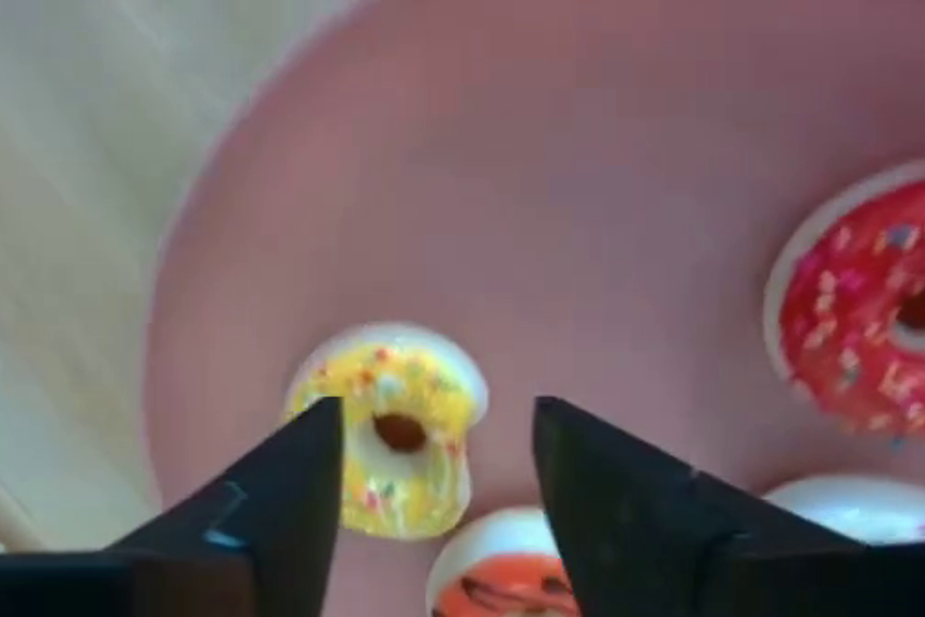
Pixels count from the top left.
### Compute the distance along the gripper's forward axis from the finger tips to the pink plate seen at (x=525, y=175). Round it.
3 centimeters

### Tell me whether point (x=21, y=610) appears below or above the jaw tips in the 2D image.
below

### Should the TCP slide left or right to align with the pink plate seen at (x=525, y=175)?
right

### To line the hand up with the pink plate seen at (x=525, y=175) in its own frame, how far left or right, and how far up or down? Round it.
2 centimeters to the right, then 4 centimeters up

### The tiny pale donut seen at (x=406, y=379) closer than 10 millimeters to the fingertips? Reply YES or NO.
NO

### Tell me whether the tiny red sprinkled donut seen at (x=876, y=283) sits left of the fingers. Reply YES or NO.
NO

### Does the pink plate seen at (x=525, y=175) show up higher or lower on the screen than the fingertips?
higher

